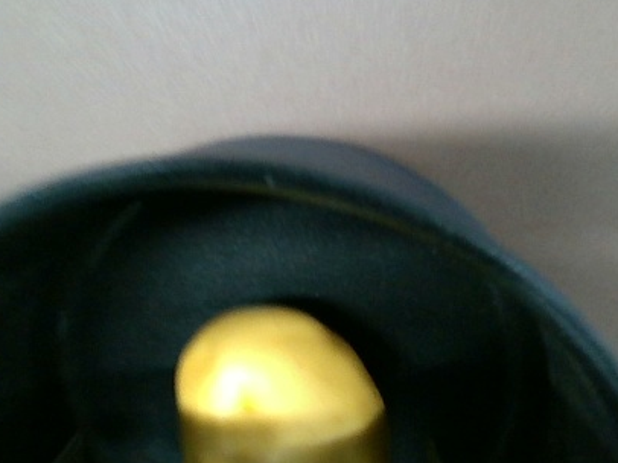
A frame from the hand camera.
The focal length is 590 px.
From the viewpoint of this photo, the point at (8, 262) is 140 millimeters away.
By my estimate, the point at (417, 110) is 170 millimeters from the camera.
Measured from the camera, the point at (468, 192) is 175 millimeters away.
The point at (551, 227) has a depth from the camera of 175 millimeters.
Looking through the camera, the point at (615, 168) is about 169 millimeters away.
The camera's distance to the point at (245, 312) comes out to 154 millimeters.
